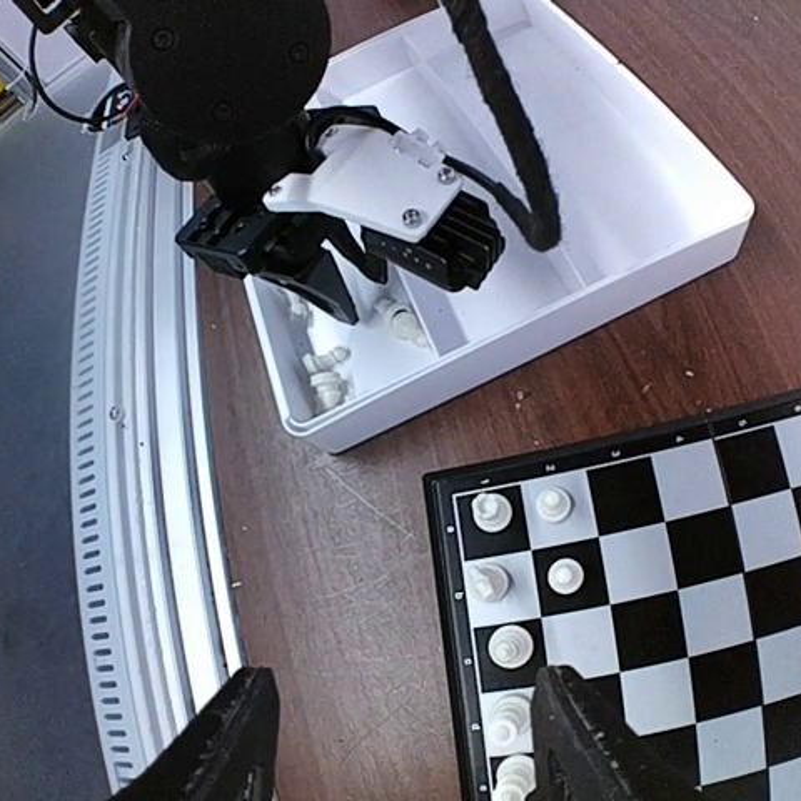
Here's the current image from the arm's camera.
Q: If the end effector travels 6 centimeters straight along where it's pointed, does it stop short of the board at [730, 616]?
A. No B. Yes
A: B
Q: Compute the distance along the gripper's forward axis from the finger tips to the white pawn at [493, 513].
A. 14 centimeters B. 35 centimeters C. 55 centimeters D. 22 centimeters
A: A
Q: is the board at [730, 616] more right than the gripper fingers
A. Yes B. No
A: A
Q: Does the white pawn at [493, 513] lie on the left-hand or right-hand side of the gripper?
A. right B. left
A: A
